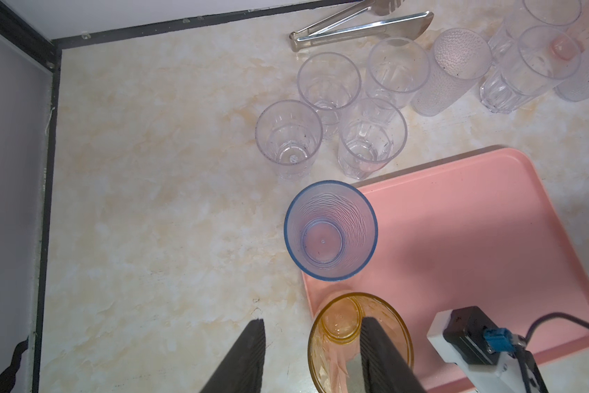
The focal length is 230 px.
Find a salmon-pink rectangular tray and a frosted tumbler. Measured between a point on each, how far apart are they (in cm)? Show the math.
Salmon-pink rectangular tray: pixel (475, 244), depth ≈ 34.2 cm
Frosted tumbler: pixel (459, 54), depth ≈ 32.1 cm
Difference in the image plane ≈ 24.8 cm
Depth difference = 34.2 - 32.1 = 2.1 cm
Distance = √(difference in the image plane² + depth difference²) = √(24.8² + 2.1²) = 24.9 cm
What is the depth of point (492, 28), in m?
0.440
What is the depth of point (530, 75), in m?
0.317
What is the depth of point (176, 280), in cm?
33.1
